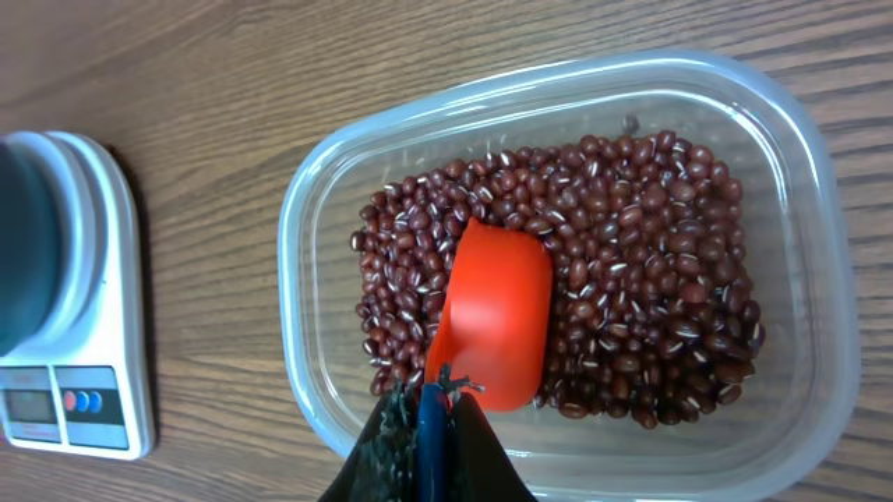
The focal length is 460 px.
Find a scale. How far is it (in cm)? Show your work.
Location: (76, 403)
Edges: (77, 135), (77, 453)
Apparent size = 453 - 135 = 318 px
Actual size ~ 21.4 cm
Distance from the camera = focal length * actual size / apparent size = 460 * 21.4 / 318 = 31.0 cm
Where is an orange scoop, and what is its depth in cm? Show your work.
Location: (491, 332)
Edges: (446, 305), (545, 332)
Apparent size = sqrt((545 - 446)**2 + (332 - 305)**2) = 103 px
Actual size ~ 3.2 cm
Distance from the camera = focal length * actual size / apparent size = 460 * 3.2 / 103 = 14.3 cm
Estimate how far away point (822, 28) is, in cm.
15.7
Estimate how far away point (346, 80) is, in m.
0.238
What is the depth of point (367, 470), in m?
0.061
